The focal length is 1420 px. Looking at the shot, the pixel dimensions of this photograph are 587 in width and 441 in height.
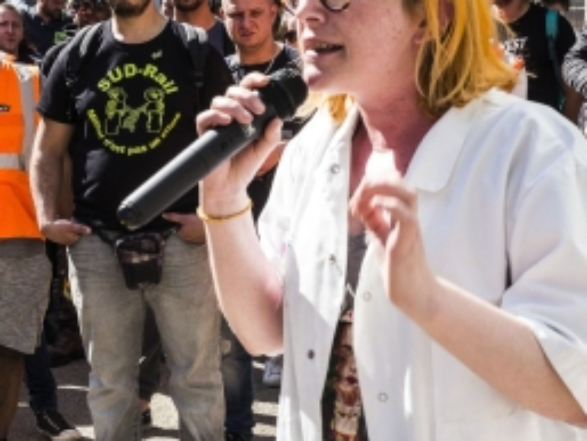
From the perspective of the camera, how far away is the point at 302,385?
2.33 meters

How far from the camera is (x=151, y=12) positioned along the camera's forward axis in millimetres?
5406

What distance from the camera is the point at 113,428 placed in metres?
5.51

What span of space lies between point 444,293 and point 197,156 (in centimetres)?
54

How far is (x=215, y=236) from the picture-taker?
245 centimetres

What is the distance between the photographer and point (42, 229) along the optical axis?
5.49 m

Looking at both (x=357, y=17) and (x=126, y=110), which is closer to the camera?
(x=357, y=17)

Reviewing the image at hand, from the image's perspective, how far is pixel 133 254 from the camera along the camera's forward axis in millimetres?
5274

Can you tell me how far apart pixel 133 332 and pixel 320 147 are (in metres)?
3.14

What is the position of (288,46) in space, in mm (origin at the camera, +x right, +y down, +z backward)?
(-25, -848, -6997)

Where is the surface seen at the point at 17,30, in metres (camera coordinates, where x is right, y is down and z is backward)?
(-1.62, -1.11, -8.28)

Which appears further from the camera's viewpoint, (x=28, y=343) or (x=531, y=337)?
(x=28, y=343)

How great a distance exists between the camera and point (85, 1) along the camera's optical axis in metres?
9.17

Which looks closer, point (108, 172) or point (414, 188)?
point (414, 188)

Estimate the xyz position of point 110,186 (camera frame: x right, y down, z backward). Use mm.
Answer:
(-694, -131, -5372)

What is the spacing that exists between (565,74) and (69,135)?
2.43 meters

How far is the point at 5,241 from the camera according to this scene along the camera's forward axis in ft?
19.0

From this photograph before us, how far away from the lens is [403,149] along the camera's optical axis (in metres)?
2.32

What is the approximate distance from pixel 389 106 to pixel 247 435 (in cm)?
430

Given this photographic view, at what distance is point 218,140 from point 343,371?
429 mm

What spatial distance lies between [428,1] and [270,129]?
13.5 inches
